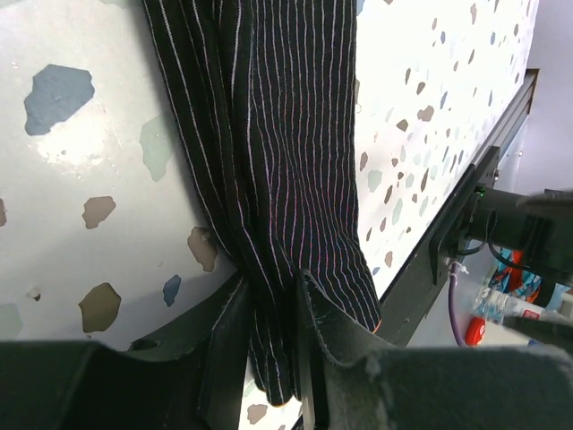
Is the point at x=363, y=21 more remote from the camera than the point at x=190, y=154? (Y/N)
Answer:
Y
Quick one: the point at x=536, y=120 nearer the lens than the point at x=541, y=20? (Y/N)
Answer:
N
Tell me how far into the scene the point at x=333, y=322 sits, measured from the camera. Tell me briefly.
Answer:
Estimated at 9 centimeters.
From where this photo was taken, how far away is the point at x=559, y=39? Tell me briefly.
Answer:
About 49 centimeters from the camera.
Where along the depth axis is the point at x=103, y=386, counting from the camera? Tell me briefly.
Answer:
4 centimeters, roughly.
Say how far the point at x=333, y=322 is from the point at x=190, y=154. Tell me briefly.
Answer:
Looks like 6 centimeters.
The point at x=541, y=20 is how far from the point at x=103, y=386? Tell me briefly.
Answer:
About 65 centimeters.
